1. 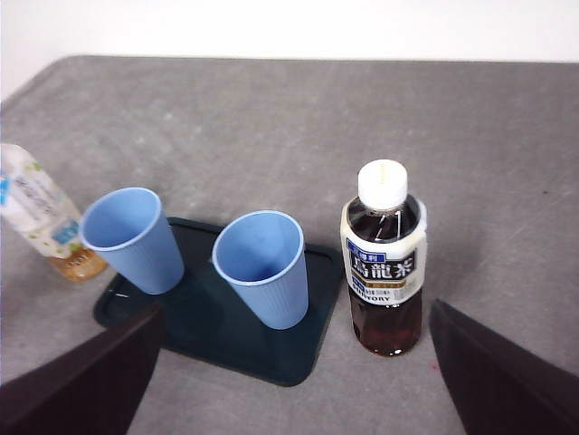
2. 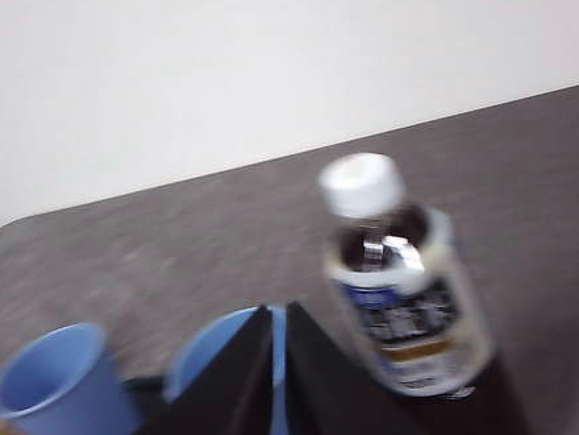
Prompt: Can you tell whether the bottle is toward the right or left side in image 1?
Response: right

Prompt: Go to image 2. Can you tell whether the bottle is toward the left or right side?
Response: right

